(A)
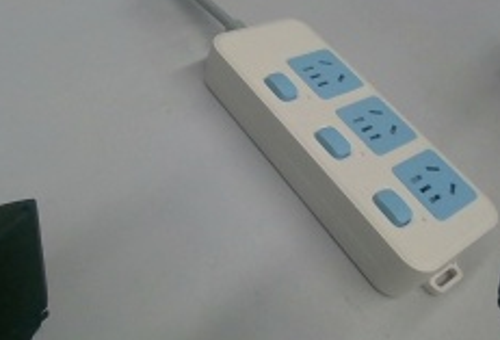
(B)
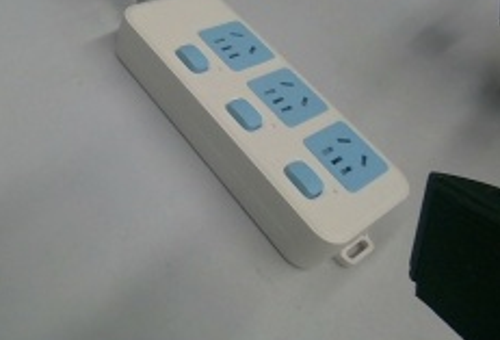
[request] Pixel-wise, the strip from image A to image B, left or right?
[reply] Left.
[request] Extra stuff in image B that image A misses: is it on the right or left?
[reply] Right.
